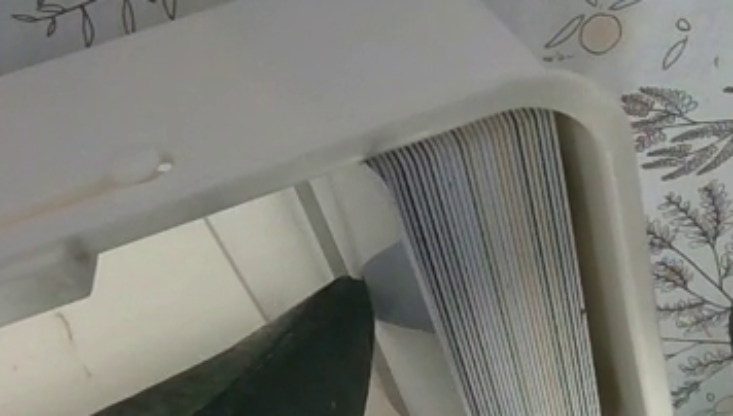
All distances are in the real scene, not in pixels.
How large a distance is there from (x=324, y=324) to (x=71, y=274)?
0.032m

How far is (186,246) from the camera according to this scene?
0.605ft

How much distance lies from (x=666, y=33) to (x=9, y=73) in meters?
0.122

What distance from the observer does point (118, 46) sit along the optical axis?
0.157 metres

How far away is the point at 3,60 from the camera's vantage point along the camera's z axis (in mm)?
162

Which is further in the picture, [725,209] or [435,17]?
[725,209]

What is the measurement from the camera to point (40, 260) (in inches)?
4.20

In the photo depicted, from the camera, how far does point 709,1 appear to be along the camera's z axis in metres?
0.174

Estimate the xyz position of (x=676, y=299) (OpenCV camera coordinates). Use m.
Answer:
(0.083, 0.025, 0.230)

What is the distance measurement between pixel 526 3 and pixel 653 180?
6.0 centimetres

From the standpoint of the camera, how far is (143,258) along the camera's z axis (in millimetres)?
184

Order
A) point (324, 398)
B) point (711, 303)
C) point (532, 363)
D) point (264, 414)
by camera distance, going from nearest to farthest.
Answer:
1. point (264, 414)
2. point (324, 398)
3. point (532, 363)
4. point (711, 303)

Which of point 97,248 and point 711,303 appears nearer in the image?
point 97,248

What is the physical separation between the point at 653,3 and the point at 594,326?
71mm

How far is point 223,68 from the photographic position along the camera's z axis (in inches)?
5.32

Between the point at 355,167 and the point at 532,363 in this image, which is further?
the point at 532,363

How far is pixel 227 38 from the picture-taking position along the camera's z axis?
0.479ft

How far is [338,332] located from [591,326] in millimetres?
42

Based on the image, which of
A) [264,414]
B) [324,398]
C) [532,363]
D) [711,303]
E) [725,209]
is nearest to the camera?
[264,414]

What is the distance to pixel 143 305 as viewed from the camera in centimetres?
19.1

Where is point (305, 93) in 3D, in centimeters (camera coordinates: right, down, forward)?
(-0.7, -1.5, 12.0)

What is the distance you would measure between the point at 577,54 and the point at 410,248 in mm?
75

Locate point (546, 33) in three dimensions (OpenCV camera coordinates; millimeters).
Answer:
(36, -35, 173)
